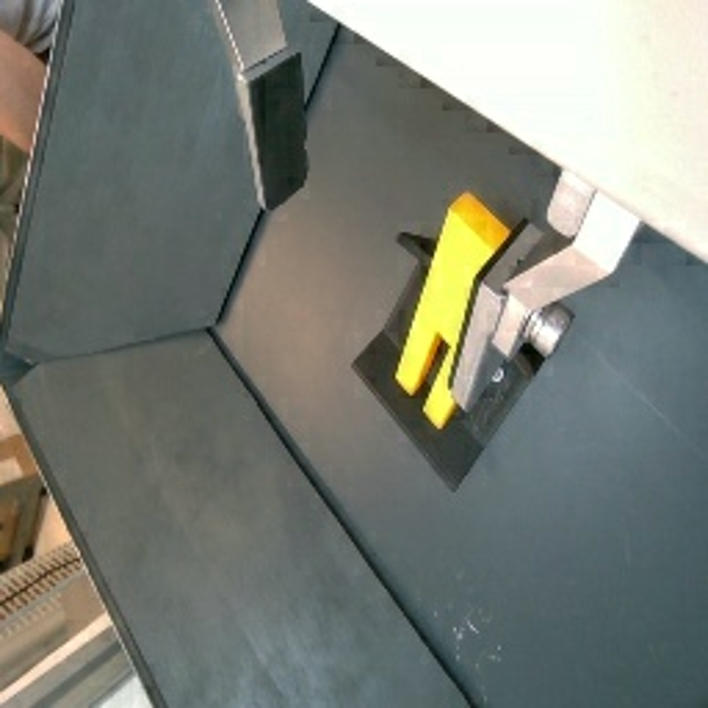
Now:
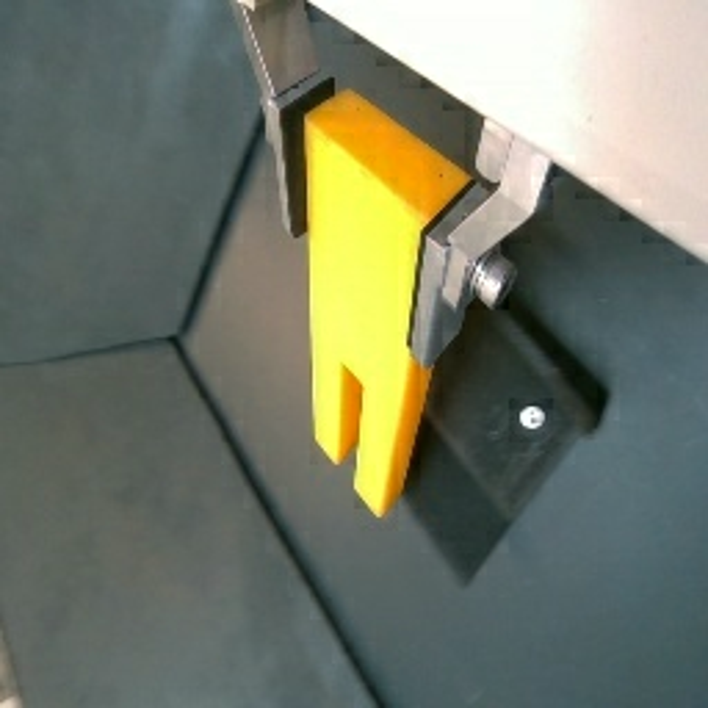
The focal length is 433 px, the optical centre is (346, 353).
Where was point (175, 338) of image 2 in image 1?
[210, 329]
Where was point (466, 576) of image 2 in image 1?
[453, 486]
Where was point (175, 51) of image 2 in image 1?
[219, 103]
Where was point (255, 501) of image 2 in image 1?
[287, 453]
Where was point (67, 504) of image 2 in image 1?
[135, 466]
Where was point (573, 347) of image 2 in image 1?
hidden
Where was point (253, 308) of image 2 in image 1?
[280, 302]
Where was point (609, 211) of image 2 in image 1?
[544, 233]
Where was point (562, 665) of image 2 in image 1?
[519, 539]
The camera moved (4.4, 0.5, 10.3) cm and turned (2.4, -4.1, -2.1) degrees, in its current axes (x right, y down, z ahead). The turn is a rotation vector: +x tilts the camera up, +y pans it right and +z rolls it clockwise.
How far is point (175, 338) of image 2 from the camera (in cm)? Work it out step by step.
Same point in image 1: (210, 329)
Lens distortion: small
Corrected for the turn = (210, 329) rotated by (-2.4, 4.1, 2.1) degrees = (244, 343)
Parallax in x = 244 - 175 = 69 px
Pixels from centre = 244 - 346 = -102 px
Depth = (focal length * move right - pixels from centre * move ahead) / parallax = (433 * 4.4 - (-102) * 10.3) / 69 = (1905.2 - (-1050.6)) / 69 = 2955.8 / 69 = 42.8 cm
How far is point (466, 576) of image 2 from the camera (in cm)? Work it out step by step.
Same point in image 1: (453, 486)
Lens distortion: small, but non-square pixels can throw off triangulation
Estimated depth ≈ 23.9 cm
